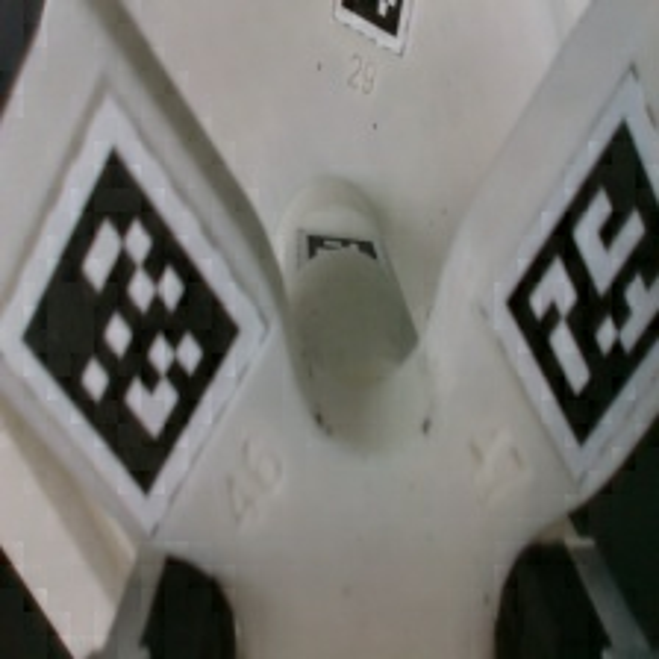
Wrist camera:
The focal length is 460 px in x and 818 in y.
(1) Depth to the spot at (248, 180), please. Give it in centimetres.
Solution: 14.6 centimetres.
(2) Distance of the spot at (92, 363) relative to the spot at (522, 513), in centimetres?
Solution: 5.8 centimetres.
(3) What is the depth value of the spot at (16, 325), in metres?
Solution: 0.061 metres.
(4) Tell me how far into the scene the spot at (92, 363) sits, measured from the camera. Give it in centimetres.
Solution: 6.2 centimetres.
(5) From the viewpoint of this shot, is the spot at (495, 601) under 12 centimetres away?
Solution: Yes.
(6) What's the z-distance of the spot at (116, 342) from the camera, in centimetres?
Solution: 6.2 centimetres.
